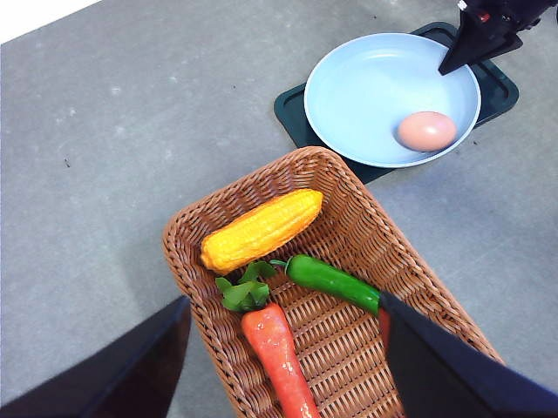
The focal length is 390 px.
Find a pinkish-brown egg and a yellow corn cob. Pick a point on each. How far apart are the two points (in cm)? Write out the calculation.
Pinkish-brown egg: pixel (425, 131), depth ≈ 44.3 cm
Yellow corn cob: pixel (272, 224), depth ≈ 38.5 cm
Offset in the image plane ≈ 19.6 cm
Depth offset = 44.3 - 38.5 = 5.8 cm
Total distance = √(offset in the image plane² + depth offset²) = √(19.6² + 5.8²) = 20.4 cm
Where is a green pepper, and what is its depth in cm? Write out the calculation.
Location: (309, 272)
Opposite edges: (323, 291), (332, 266)
Size in pixels = √((332 - 323)² + (291 - 266)²) = 27 px
Physical size ≈ 2.4 cm
Distance from the camera = focal length · physical size / size in pixels = 390 · 2.4 / 27 = 34.7 cm
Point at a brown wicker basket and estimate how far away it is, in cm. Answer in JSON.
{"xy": [353, 235], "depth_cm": 40.6}
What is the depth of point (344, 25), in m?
0.581
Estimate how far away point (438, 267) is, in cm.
41.0
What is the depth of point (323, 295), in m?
0.397
